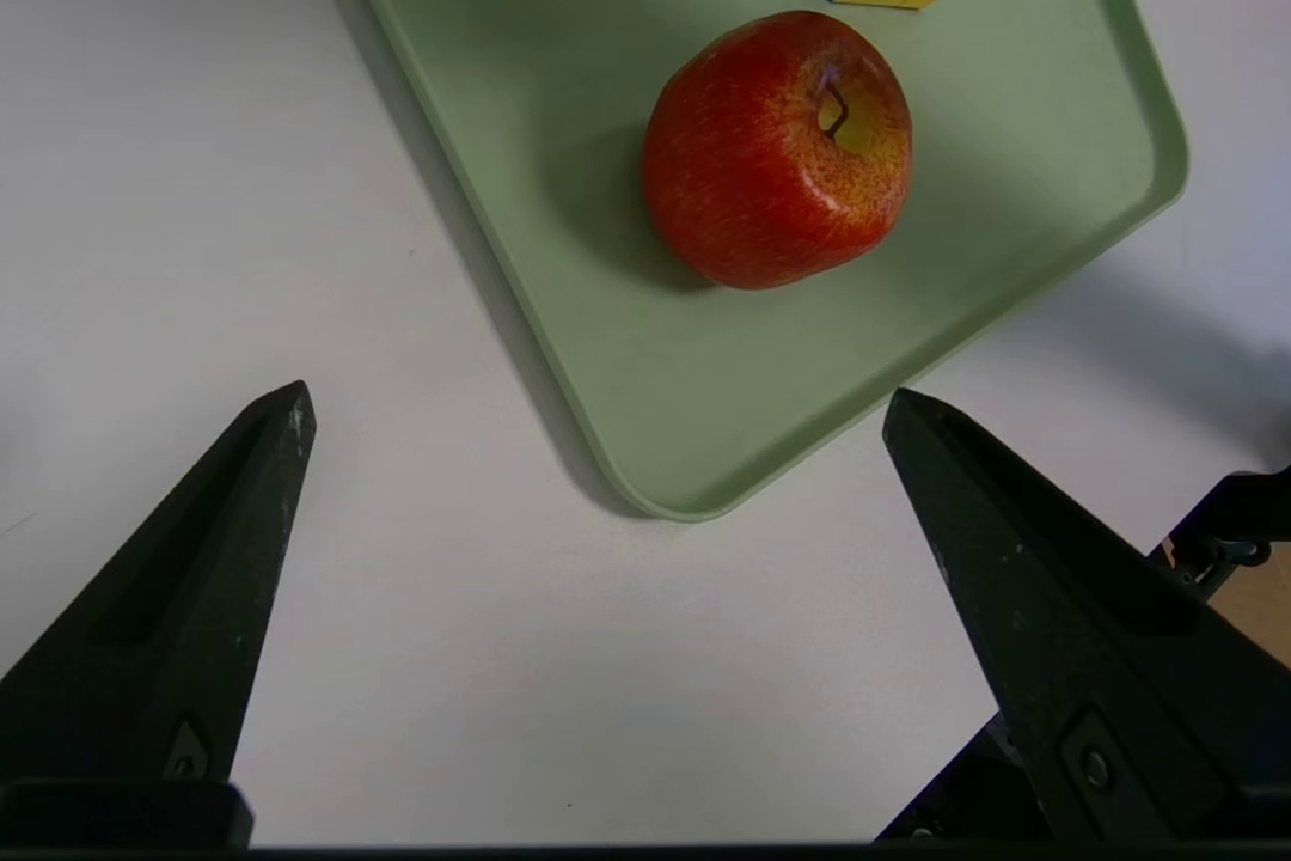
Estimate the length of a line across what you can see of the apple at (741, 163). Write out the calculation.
Actual size ≈ 8.0 cm
Edge pixels: (646, 199), (906, 103)
Size in the image = √((906 − 646)² + (199 − 103)²) = 277 px
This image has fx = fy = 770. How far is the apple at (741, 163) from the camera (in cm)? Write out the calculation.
Depth = focal length × actual size / size in the image = 770 × 8.0 / 277 = 22.2 cm
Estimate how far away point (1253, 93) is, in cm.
44.0
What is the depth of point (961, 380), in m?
0.32
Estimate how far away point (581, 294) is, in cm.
25.3
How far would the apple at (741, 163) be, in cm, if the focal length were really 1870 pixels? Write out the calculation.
Depth = focal length × actual size / size in the image = 1870 × 8.0 / 277 = 54.0 cm
